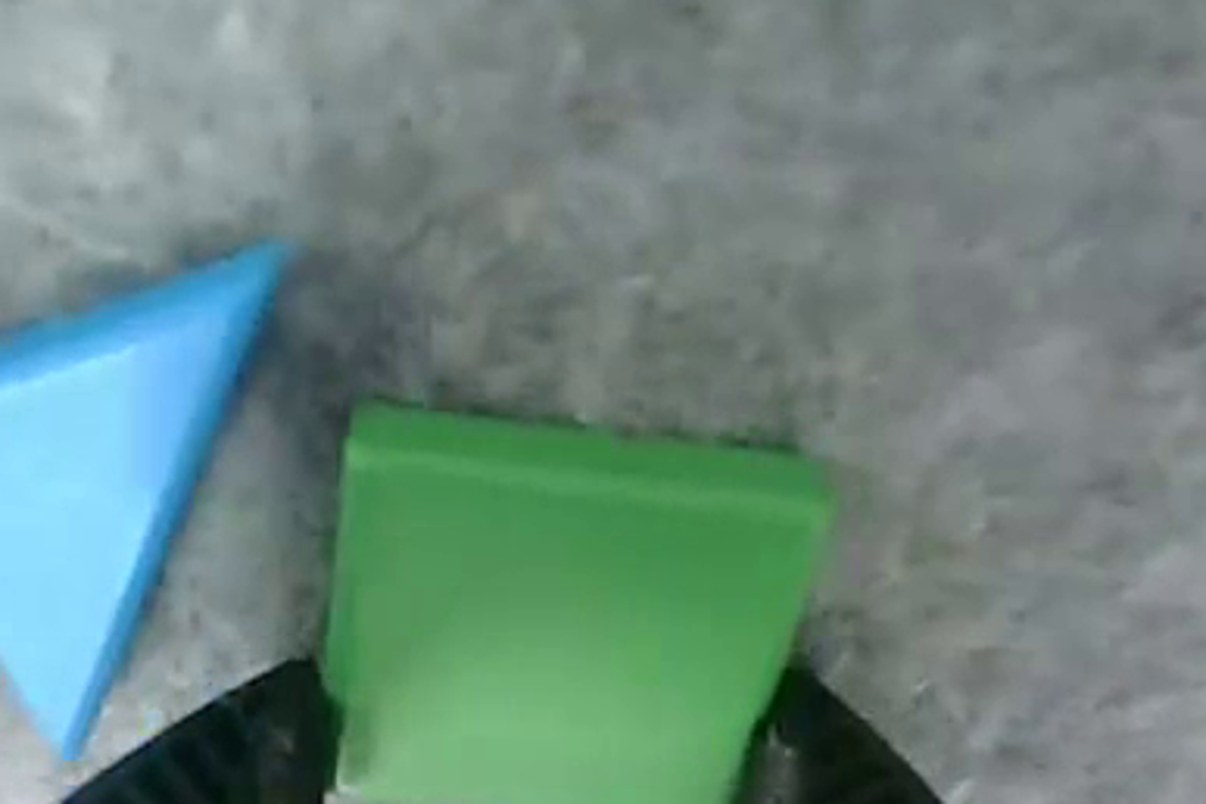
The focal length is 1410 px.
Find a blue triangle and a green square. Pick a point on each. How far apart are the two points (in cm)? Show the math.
Blue triangle: pixel (63, 469), depth ≈ 10.2 cm
Green square: pixel (574, 590), depth ≈ 10.3 cm
Difference in the image plane ≈ 3.8 cm
Depth difference = 10.3 - 10.2 = 0.1 cm
Distance = √(difference in the image plane² + depth difference²) = √(3.8² + 0.1²) = 3.8 cm
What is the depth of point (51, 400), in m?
0.100
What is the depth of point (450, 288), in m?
0.101
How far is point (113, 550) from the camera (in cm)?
10.6
